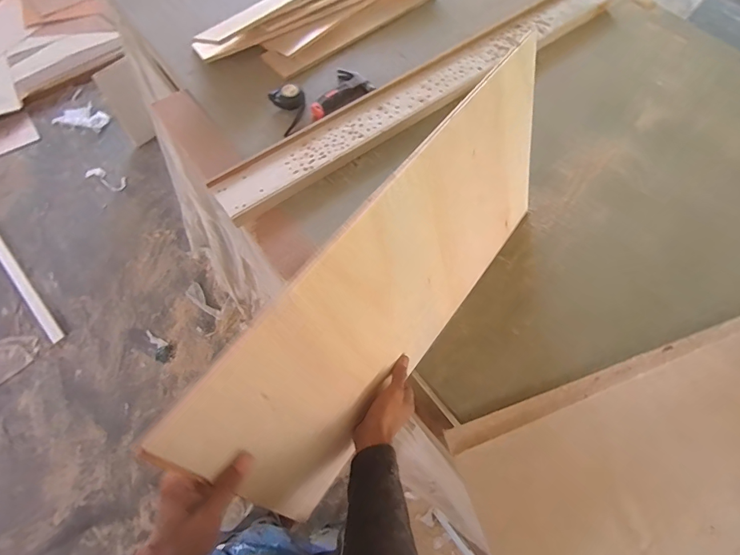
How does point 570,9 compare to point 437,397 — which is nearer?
point 437,397

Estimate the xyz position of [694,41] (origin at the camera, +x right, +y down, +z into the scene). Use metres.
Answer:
(0.863, -0.628, 1.068)

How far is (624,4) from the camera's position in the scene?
1071mm

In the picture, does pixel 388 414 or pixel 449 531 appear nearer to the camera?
pixel 388 414

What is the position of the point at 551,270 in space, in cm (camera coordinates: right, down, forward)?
(34.8, -1.3, 76.8)

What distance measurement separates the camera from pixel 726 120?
38.29 inches

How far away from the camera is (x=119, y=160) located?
5.793ft

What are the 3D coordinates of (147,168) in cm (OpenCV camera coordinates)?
(-97.2, -47.8, 175.1)

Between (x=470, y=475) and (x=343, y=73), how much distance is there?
877 millimetres

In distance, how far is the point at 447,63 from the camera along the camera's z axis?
965 millimetres

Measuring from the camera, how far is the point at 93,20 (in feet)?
6.19

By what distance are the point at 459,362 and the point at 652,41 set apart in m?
1.01

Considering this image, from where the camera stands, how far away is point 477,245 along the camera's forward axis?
689 millimetres

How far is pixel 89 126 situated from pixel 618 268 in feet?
7.04

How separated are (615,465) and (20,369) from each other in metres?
1.75

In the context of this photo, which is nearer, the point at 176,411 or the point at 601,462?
the point at 176,411

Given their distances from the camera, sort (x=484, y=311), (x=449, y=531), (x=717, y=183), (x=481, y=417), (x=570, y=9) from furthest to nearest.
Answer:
(x=449, y=531)
(x=570, y=9)
(x=717, y=183)
(x=484, y=311)
(x=481, y=417)

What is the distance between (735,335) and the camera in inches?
28.04

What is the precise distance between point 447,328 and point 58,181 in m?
1.85

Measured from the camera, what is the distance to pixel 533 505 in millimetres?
578

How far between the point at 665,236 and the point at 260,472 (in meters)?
0.88

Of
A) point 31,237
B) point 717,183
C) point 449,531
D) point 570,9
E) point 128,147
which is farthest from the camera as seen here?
point 128,147

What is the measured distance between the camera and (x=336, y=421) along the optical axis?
21.11 inches
